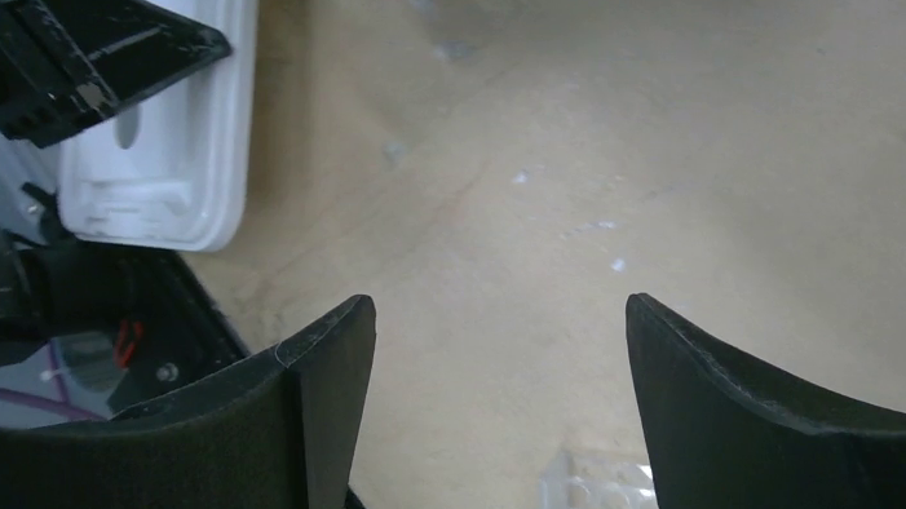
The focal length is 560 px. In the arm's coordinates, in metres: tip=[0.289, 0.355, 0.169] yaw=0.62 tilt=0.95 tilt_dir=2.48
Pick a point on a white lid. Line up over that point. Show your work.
White lid: pixel (154, 166)
Going straight down, the gripper lands at: (611, 273)
Error right in the image ≈ -0.262 m
Error up in the image ≈ 0.063 m
Image right, in the arm's axes = (cos(yaw), sin(yaw)) = (cos(0.62), sin(0.62)) = (0.814, 0.581)
Image up, in the arm's axes = (-sin(yaw), cos(yaw)) = (-0.581, 0.814)
Move = error right × image right + error up × image up = -0.262 × (0.814, 0.581) + 0.063 × (-0.581, 0.814) = (-0.250, -0.101) m
New position = tip + move = (0.289, 0.355) + (-0.250, -0.101) = (0.039, 0.254) m
Distance to move = √((-0.250)² + (-0.101)²) = 0.270 m
Lined up before the move (within 0.02 m)? 0.270 ≥ 0.02, so no
